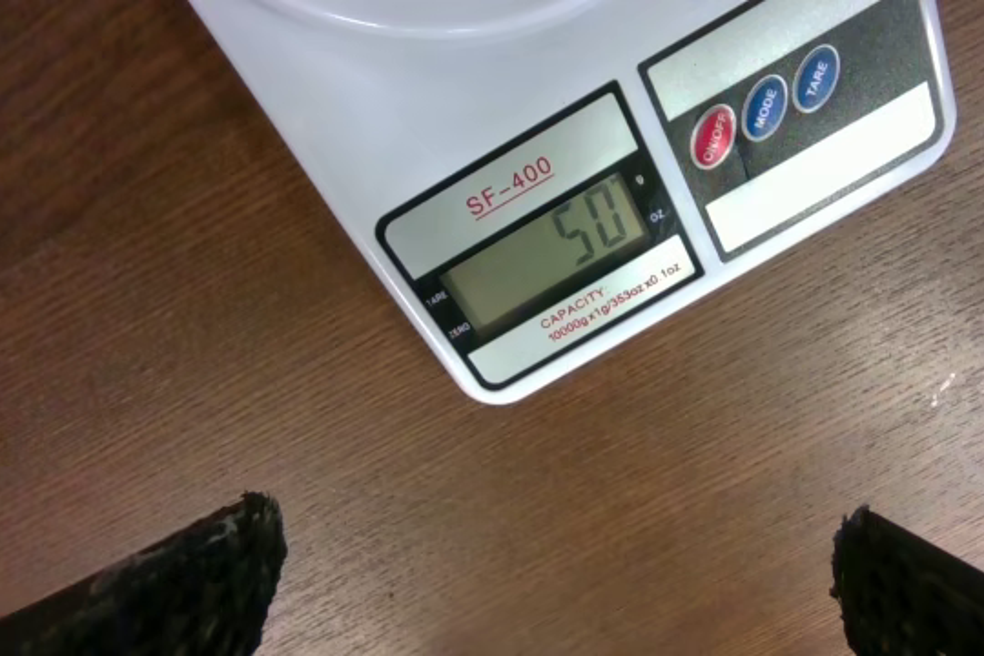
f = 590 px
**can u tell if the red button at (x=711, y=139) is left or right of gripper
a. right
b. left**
a

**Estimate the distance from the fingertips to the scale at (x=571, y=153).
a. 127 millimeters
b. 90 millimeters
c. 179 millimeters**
b

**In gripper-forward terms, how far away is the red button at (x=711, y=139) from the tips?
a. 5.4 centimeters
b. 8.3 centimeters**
b

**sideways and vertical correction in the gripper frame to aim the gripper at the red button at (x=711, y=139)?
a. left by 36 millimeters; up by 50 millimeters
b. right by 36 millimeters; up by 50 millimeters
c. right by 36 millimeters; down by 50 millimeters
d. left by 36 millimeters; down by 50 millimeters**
b

